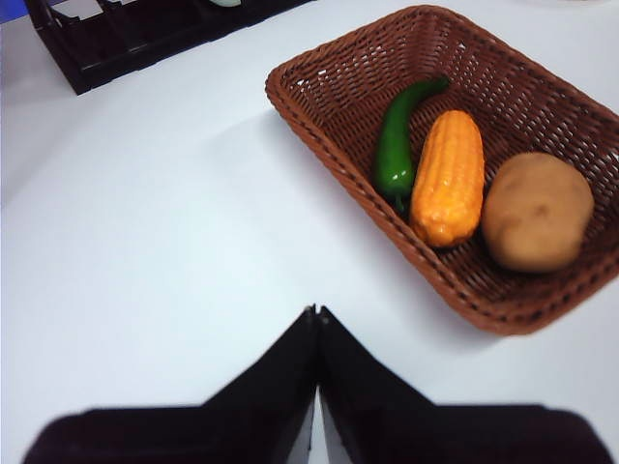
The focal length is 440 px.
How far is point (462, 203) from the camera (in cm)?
28.1
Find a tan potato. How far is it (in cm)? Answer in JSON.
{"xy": [537, 212], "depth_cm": 26.6}
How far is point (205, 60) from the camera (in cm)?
51.5
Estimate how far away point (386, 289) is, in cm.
32.9
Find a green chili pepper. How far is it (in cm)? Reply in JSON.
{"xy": [398, 138], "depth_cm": 34.8}
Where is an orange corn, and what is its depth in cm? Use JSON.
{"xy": [450, 178], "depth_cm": 29.3}
